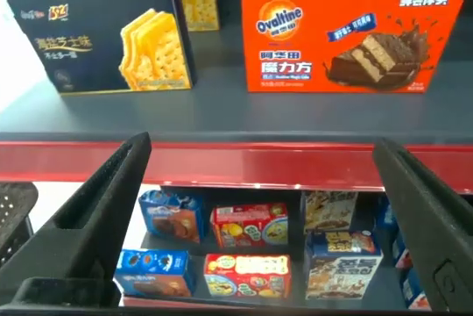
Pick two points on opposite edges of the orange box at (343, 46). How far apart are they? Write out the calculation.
Physical size ≈ 15.4 cm
Edge pixels: (244, 46), (444, 46)
Apparent size = 444 − 244 = 200 px
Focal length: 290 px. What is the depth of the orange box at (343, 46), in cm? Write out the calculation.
Distance = focal length × physical size / apparent size = 290 × 15.4 / 200 = 22.3 cm
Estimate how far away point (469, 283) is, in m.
0.07
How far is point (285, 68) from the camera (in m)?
0.24
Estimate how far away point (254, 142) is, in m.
0.23
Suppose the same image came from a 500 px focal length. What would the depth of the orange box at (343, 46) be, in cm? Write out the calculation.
Distance = focal length × physical size / apparent size = 500 × 15.4 / 200 = 38.5 cm
